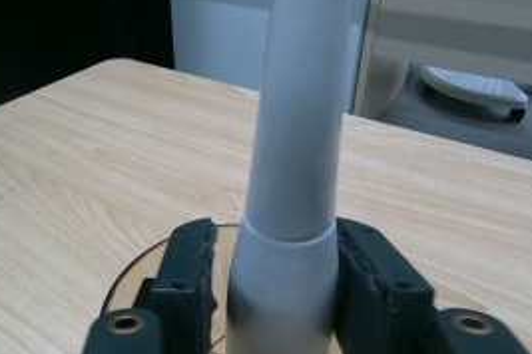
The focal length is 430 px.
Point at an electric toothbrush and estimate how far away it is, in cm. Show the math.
Pixel: (287, 235)
Edge pixels: (244, 212), (335, 219)
Apparent span = sqrt((335 - 244)^2 + (219 - 212)^2) = 91 px
Physical span: about 1.8 cm
Depth = focal length * physical span / apparent span = 430 * 1.8 / 91 = 8.5 cm
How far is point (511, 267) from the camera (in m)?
0.271
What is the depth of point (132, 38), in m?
1.380
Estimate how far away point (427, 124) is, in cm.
155.1
